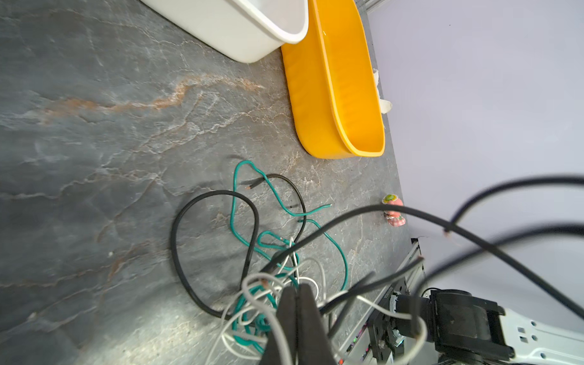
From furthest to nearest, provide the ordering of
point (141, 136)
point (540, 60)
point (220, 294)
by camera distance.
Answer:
point (540, 60)
point (220, 294)
point (141, 136)

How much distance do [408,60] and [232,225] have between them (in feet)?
2.324

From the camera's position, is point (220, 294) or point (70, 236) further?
point (220, 294)

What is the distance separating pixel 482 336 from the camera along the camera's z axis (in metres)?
0.302

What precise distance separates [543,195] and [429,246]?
0.891 feet

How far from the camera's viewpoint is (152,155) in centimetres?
14.6

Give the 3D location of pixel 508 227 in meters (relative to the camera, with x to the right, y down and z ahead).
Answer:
(0.529, 0.101, 0.530)

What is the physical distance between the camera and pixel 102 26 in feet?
0.442

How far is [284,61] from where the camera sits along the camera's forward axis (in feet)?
0.872

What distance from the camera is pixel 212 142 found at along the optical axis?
181mm

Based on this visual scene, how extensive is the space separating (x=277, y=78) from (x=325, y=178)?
14.0 cm

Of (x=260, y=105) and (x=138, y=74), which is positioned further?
(x=260, y=105)

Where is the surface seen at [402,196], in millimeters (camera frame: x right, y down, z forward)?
(314, 36, 614)

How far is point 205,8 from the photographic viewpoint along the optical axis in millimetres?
148

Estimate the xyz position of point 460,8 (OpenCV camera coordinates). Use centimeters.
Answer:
(44.3, -42.9, 55.4)

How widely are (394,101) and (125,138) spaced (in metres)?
0.708

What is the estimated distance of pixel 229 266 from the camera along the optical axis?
0.581ft

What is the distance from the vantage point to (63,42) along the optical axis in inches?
4.73

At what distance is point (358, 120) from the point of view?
36.0cm

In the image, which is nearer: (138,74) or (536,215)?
(138,74)

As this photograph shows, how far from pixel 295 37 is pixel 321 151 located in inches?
4.64

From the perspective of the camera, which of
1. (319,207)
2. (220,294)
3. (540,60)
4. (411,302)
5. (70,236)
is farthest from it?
(540,60)

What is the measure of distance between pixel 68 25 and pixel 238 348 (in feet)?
0.754
